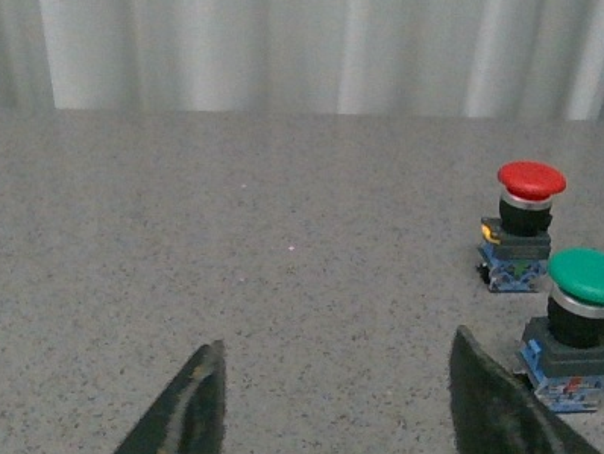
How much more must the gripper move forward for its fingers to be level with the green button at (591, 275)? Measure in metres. 0.138 metres
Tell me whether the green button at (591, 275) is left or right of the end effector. right
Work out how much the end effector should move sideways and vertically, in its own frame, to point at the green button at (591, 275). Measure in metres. 0.130 metres right; 0.079 metres down
